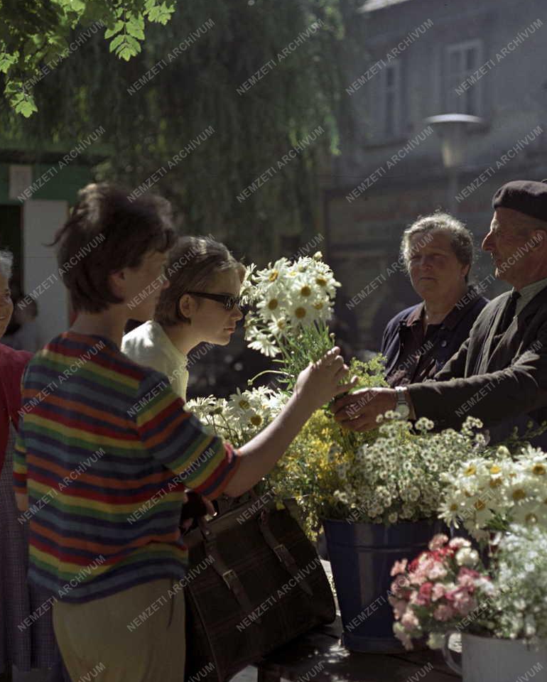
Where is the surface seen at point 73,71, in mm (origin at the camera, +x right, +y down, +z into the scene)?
(-2163, -2915, 11763)

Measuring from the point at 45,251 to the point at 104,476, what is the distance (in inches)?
332

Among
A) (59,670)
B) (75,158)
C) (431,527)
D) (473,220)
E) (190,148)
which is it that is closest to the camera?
(431,527)

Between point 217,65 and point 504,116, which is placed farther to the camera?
point 504,116

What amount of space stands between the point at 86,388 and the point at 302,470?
0.70 meters

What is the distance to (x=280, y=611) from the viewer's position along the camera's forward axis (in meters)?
2.85

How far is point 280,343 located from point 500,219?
884mm

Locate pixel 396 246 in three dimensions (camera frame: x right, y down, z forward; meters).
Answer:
(2.21, -1.70, 19.67)

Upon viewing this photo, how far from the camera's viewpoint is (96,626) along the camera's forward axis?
2.33 meters

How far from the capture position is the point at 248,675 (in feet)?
16.1

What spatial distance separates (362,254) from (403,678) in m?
18.1

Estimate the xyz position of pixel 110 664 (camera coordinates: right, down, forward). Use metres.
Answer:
(-0.35, 0.70, 2.34)

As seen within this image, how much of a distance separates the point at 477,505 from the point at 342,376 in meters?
0.44

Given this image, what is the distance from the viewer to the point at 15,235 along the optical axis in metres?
10.6

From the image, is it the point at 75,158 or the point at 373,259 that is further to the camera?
the point at 373,259

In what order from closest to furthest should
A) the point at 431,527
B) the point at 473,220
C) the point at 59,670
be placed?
the point at 431,527 → the point at 59,670 → the point at 473,220

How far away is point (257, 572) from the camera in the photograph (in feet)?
9.34

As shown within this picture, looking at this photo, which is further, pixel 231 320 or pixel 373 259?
pixel 373 259

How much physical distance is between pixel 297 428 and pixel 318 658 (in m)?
0.70

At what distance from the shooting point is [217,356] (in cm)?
1496

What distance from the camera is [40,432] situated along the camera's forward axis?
2.40 m

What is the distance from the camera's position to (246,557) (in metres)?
2.84

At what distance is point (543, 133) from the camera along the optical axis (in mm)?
17674
